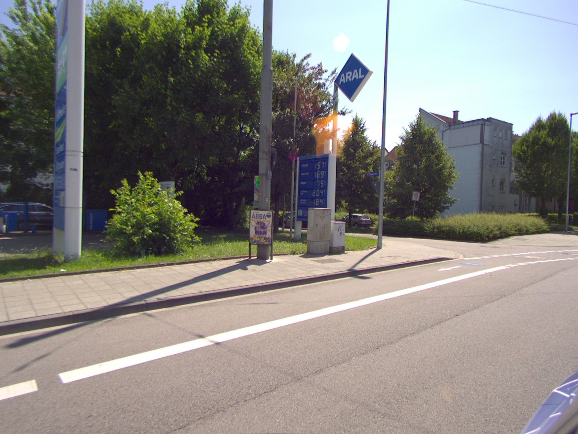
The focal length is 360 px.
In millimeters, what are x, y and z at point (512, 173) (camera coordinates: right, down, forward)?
(25285, -4764, 41524)

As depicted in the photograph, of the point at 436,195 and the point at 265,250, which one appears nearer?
the point at 265,250

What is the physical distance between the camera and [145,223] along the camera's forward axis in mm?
9277

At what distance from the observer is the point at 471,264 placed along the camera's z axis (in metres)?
11.1

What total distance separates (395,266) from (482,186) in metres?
33.3

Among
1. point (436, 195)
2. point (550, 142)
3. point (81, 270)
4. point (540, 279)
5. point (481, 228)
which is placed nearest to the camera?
point (81, 270)

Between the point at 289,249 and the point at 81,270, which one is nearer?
the point at 81,270

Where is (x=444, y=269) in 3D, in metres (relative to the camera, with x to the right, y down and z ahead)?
(4.17, 1.37, 9.84)

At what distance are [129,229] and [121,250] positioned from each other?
1226 mm

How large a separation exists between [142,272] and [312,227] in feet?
17.6

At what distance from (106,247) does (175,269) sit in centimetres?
355

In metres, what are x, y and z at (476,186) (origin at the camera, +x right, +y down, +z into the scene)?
(19.87, -3.11, 38.76)

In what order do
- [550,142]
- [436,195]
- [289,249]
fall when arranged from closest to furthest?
[289,249], [436,195], [550,142]

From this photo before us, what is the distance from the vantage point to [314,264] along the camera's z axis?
9.12 meters

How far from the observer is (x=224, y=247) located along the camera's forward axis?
35.5 ft

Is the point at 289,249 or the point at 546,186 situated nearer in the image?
the point at 289,249

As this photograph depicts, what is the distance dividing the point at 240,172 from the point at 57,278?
11261mm

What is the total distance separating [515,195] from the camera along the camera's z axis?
42.1 meters

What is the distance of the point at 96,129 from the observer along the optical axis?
559 inches

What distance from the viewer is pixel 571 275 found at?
9149 mm

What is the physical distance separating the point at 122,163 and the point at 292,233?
8328 millimetres

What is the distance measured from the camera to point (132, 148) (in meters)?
16.5

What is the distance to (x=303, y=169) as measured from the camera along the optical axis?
14.9m
